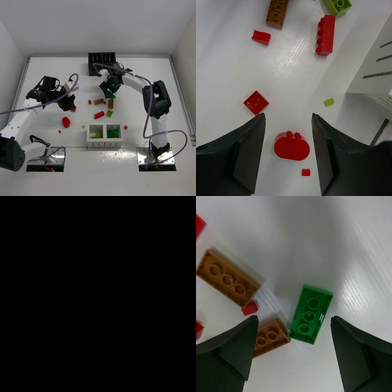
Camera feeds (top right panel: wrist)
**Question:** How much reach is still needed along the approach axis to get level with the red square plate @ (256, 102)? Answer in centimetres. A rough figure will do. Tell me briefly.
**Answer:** Roughly 9 cm ahead of the tips.

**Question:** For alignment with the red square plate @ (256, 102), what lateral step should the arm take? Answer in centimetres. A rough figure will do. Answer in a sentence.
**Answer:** It comes to 6 cm left.

